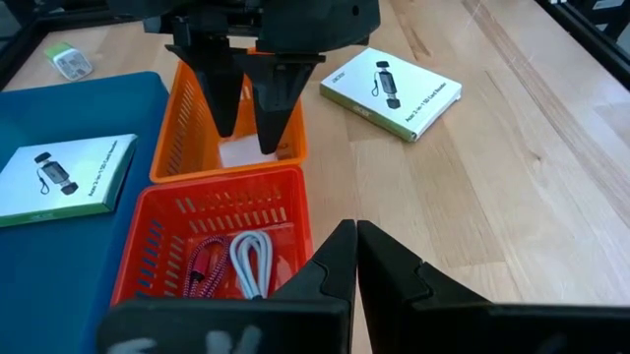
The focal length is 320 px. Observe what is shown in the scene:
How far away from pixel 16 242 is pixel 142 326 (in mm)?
326

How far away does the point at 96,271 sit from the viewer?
24.2 cm

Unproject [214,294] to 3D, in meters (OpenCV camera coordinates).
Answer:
(-0.071, 0.078, 0.218)

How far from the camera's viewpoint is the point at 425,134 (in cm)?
29.7

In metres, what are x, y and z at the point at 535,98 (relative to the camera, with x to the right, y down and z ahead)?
(0.216, -0.081, 0.314)

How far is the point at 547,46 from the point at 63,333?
0.529 metres

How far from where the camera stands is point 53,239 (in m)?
0.262

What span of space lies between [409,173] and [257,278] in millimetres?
150

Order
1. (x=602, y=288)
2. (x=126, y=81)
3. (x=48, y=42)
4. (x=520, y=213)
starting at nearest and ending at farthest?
(x=602, y=288) → (x=520, y=213) → (x=126, y=81) → (x=48, y=42)

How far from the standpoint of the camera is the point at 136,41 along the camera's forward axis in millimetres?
449

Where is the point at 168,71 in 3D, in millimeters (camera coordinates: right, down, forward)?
(-187, -137, 398)

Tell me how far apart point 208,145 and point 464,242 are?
0.243m

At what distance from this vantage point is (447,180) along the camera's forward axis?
0.869ft

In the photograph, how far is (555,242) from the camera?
226mm

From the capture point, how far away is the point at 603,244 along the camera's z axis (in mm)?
222

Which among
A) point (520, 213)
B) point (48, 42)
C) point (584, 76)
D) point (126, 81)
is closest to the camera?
point (520, 213)

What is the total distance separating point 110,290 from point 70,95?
20.9cm

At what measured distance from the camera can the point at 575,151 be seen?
27.1cm

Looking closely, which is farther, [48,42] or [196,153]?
[48,42]

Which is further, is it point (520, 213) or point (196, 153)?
point (196, 153)

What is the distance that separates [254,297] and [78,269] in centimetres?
15.0

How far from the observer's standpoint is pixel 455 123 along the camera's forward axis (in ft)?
0.992

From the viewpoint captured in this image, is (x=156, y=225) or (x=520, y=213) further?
(x=520, y=213)
